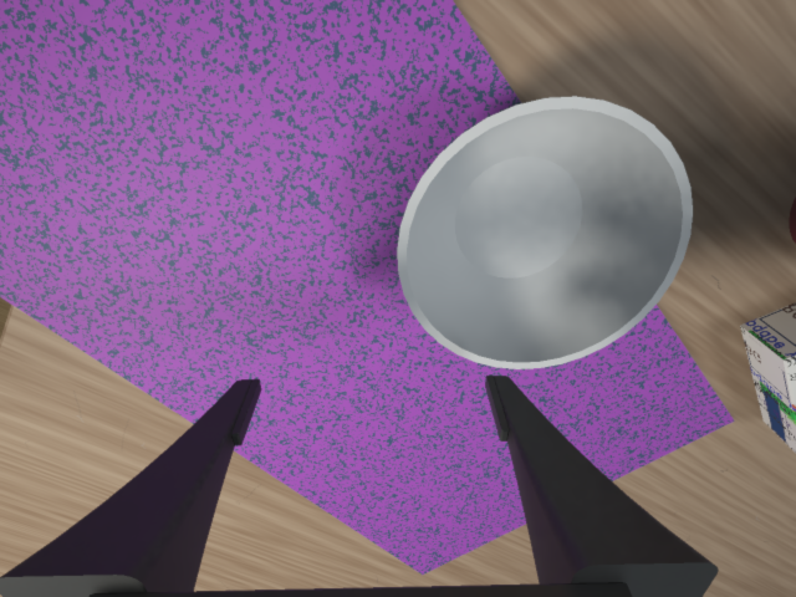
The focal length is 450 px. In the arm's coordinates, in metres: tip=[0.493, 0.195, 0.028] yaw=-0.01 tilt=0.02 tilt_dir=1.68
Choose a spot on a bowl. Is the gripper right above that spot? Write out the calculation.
Bowl: at (545, 233)
Where the gripper would land: (377, 305)
Error right in the picture ≈ 0.066 m
Error up in the picture ≈ 0.033 m
Picture right, in the arm's axes = (cos(yaw), sin(yaw)) = (cos(-0.01), sin(-0.01)) = (1.000, -0.010)
Picture up, in the arm's axes = (-sin(yaw), cos(yaw)) = (0.010, 1.000)
Move = error right × picture right + error up × picture up = 0.066 × (1.000, -0.010) + 0.033 × (0.010, 1.000) = (0.066, 0.032) m
New position = tip + move = (0.493, 0.195) + (0.066, 0.032) = (0.559, 0.227) m
Length of the move = √(0.066² + 0.032²) = 0.073 m
Lined up (within 0.02 m)? 0.073 ≥ 0.02, so no
